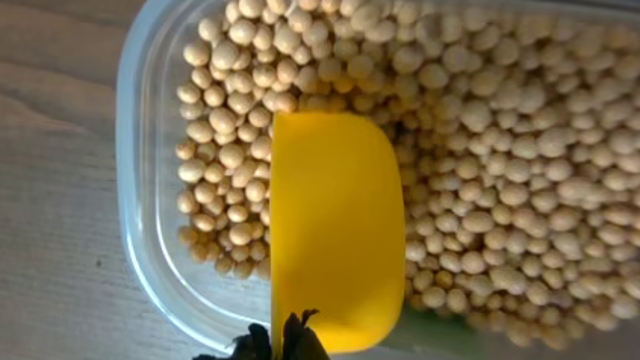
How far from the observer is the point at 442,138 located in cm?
14.8

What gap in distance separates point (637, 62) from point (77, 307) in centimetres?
25.0

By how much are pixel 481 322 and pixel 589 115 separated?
6.8 cm

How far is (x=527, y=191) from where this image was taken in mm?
150

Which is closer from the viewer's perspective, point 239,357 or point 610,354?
point 239,357

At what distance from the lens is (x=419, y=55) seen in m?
0.14

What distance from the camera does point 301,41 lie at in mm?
136

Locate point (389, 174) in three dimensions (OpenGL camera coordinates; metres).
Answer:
(0.017, 0.001, -0.126)

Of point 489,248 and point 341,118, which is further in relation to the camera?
point 489,248

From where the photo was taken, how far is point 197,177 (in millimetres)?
147

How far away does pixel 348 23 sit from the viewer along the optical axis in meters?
0.13

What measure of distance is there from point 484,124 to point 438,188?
0.90 inches

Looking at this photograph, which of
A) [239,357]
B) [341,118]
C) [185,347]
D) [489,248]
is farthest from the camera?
[185,347]

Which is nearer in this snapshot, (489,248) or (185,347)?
(489,248)

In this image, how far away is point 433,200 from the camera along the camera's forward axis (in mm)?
156

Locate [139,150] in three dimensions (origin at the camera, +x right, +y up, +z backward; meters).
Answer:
(-0.051, 0.008, -0.135)

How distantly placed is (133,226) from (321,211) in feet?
0.20

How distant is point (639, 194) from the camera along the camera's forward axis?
0.479 feet

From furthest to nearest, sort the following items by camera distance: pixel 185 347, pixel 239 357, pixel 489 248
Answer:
pixel 185 347 → pixel 489 248 → pixel 239 357

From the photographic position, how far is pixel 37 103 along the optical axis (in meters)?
0.21

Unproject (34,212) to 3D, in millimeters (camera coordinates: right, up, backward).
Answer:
(-140, -16, -225)

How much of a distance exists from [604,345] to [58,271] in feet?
0.76

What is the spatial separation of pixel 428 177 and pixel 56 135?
0.16 m
